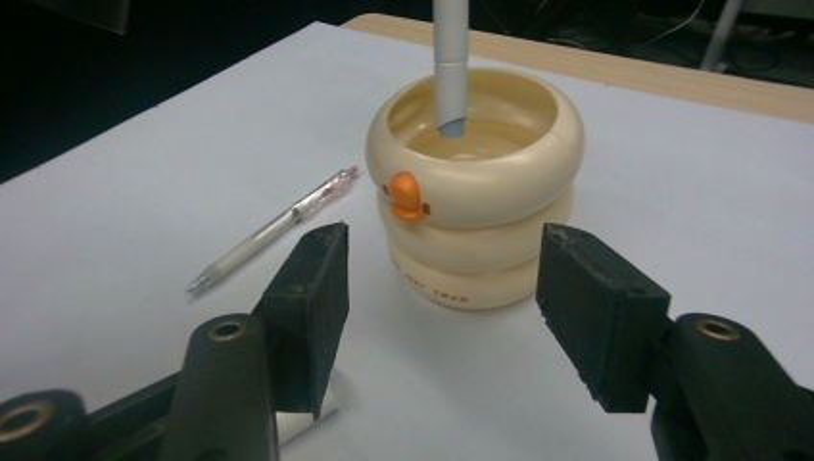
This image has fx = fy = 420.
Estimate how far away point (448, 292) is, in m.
0.22
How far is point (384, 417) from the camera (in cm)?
19.9
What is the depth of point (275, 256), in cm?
28.1
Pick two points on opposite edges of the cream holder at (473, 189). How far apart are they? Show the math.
Physical size ~ 12.5 cm
Edge pixels: (475, 70), (475, 308)
Apparent size = 308 - 70 = 238 px
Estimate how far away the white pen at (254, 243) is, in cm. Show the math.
Physical size ~ 14.3 cm
Edge pixels: (189, 290), (356, 171)
Apparent size = sqrt((356 - 189)**2 + (290 - 171)**2) = 205 px
Distance from the camera = focal length * physical size / apparent size = 420 * 14.3 / 205 = 29.3 cm
